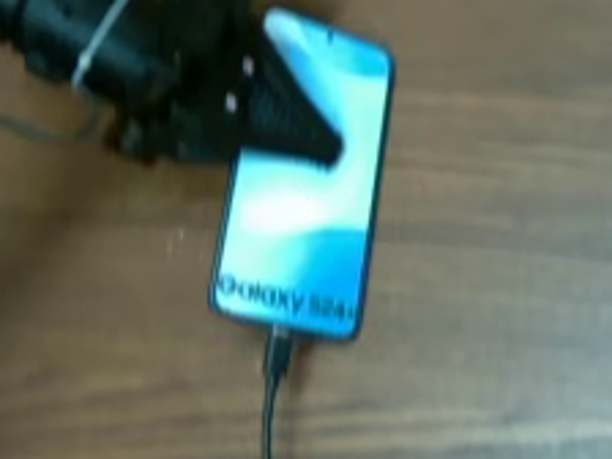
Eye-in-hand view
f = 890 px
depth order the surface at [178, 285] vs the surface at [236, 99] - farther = The surface at [178, 285]
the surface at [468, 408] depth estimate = 40.6 centimetres
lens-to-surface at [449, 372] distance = 41.5 centimetres
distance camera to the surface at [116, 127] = 42.9 centimetres
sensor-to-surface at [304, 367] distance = 44.2 centimetres
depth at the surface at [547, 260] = 41.6 centimetres
